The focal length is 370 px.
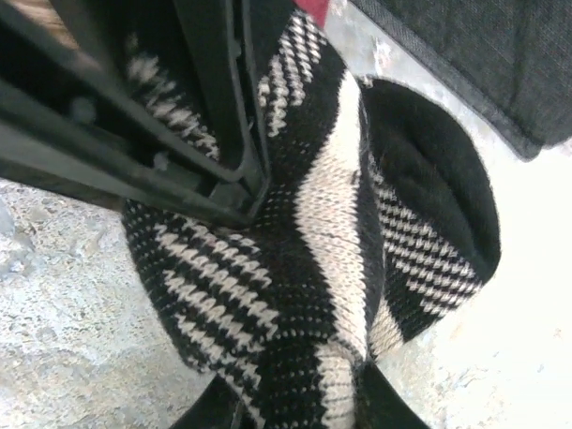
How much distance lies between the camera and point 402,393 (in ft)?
0.36

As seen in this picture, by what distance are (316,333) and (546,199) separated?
15.8 cm

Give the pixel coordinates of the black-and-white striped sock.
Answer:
(296, 273)

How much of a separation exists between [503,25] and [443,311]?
0.12 metres

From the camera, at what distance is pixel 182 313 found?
66 mm

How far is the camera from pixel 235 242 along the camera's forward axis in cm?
6.8

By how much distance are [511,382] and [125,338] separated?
124 mm

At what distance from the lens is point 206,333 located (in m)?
0.06

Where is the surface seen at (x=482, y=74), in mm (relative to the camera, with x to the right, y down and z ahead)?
(89, -64, 164)

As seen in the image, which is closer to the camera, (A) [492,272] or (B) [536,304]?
(A) [492,272]

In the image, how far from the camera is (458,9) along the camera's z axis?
0.501 ft

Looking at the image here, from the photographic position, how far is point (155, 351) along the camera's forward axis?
0.09 metres

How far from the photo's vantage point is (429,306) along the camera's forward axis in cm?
11.1

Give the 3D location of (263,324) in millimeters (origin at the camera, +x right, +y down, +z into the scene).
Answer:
(-4, 18, 61)

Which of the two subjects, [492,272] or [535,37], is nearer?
[492,272]

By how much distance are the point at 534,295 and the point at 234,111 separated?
5.50 inches

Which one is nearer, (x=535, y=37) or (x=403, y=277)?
(x=403, y=277)

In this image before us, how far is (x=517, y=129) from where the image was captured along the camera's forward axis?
6.62 inches
